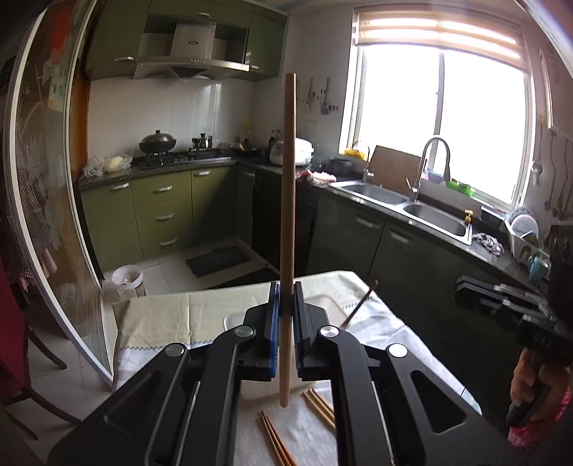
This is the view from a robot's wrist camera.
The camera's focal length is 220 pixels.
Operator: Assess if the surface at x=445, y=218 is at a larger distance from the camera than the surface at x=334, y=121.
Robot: nope
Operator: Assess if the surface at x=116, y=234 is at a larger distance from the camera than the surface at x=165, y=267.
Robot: nope
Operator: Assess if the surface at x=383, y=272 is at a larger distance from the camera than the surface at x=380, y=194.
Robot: nope
